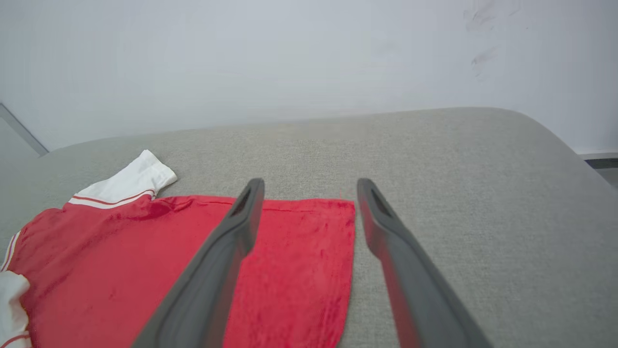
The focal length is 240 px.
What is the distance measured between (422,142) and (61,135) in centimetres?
116.7

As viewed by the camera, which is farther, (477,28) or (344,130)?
(477,28)

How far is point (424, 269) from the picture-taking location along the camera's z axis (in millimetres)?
63

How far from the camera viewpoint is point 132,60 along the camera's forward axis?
60.4 cm

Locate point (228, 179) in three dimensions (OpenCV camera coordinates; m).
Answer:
(-0.113, 0.011, 0.333)

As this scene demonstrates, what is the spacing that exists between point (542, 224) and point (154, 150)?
577 mm

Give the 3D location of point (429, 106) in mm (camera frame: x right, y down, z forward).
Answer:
(312, -167, 599)

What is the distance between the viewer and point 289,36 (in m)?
0.531

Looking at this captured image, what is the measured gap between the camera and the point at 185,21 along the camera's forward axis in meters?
0.531

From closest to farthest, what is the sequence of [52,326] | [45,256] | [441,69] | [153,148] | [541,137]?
[52,326] < [45,256] < [541,137] < [153,148] < [441,69]

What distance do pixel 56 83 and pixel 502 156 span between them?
3.650ft

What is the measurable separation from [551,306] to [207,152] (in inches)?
17.73

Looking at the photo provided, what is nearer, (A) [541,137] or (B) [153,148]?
(A) [541,137]

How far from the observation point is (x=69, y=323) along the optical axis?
0.213 m

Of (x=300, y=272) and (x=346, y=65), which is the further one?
(x=346, y=65)

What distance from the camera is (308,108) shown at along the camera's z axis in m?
0.638

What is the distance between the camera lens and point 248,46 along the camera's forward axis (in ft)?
1.815

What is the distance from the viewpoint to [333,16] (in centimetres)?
49.8

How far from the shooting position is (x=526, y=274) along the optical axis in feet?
0.618

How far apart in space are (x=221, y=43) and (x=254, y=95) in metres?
0.140

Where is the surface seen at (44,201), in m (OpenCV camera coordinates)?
(-0.434, 0.050, 0.366)

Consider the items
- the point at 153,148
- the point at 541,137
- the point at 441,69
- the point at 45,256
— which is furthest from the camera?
the point at 441,69

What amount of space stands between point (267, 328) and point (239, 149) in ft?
0.902
